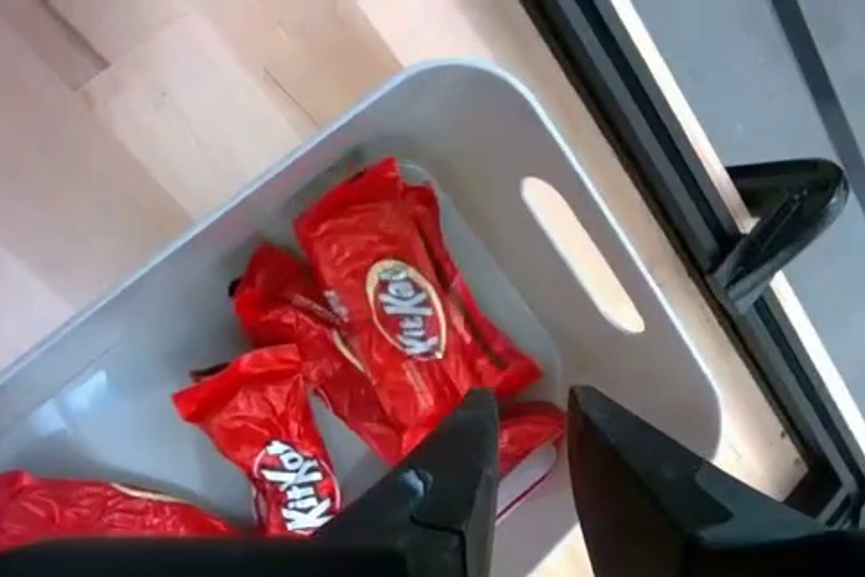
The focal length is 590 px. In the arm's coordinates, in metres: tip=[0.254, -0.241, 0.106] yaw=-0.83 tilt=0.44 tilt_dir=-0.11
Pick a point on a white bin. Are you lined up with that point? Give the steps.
White bin: at (72, 418)
Where the gripper would land: (439, 359)
Error right in the image ≈ -0.108 m
Error up in the image ≈ -0.017 m
Image right, in the arm's axes = (cos(yaw), sin(yaw)) = (cos(-0.83), sin(-0.83)) = (0.675, -0.738)
Image up, in the arm's axes = (-sin(yaw), cos(yaw)) = (0.738, 0.675)
Move = error right * image right + error up * image up = -0.108 * (0.675, -0.738) + (-0.017) * (0.738, 0.675) = (-0.085, 0.068) m
New position = tip + move = (0.254, -0.241) + (-0.085, 0.068) = (0.169, -0.173) m
Distance to move = sqrt((-0.085)^2 + 0.068^2) = 0.109 m
Lined up (within 0.02 m)? 0.109 >= 0.02, so no
